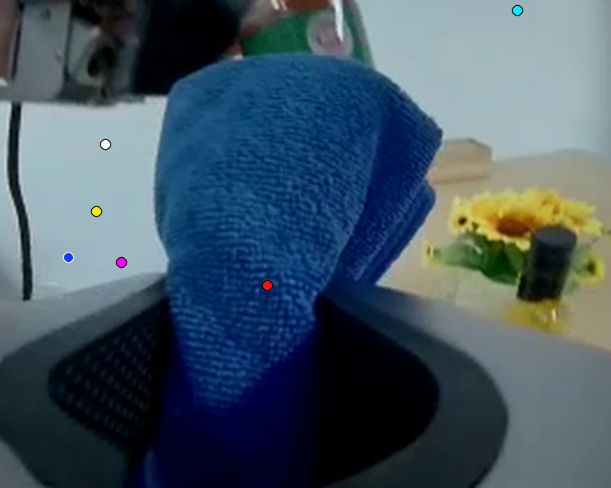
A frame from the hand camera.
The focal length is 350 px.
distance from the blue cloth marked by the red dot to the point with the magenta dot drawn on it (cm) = 99
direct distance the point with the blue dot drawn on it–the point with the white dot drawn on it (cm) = 38
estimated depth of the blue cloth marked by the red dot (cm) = 7
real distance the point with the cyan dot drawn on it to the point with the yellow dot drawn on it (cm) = 131
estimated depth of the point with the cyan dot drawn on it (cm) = 78
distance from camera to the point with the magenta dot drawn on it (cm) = 92
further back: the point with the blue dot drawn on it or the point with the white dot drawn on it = point with the blue dot drawn on it
